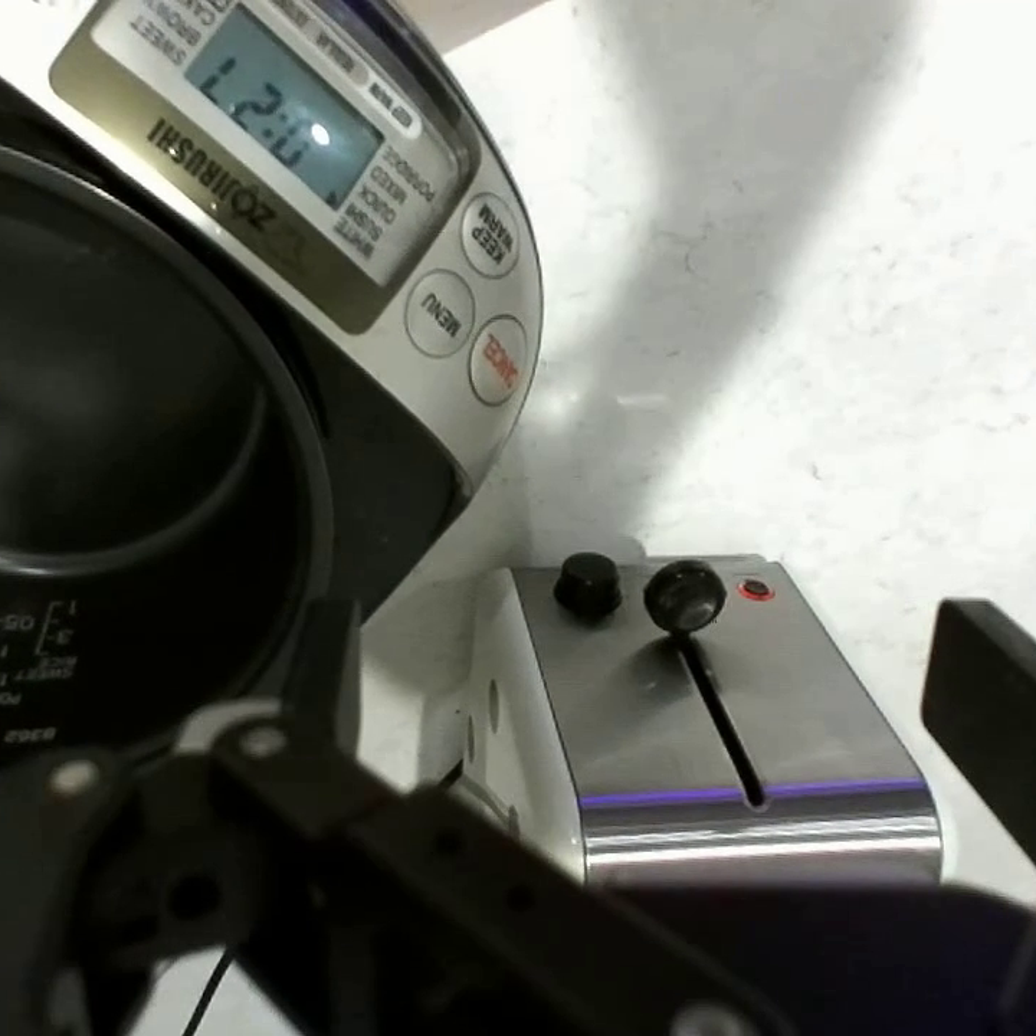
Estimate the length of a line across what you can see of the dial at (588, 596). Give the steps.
Physical size ≈ 3.0 cm
Opposite edges: (588, 553), (588, 623)
Size in the image = 623 − 553 = 70 px
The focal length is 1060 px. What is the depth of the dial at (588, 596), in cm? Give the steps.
Depth = focal length × physical size / size in the image = 1060 × 3.0 / 70 = 45.4 cm
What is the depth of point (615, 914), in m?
0.08
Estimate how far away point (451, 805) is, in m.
0.10
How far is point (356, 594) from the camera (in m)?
0.32
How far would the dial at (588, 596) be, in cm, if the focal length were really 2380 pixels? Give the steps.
Depth = focal length × physical size / size in the image = 2380 × 3.0 / 70 = 102.0 cm
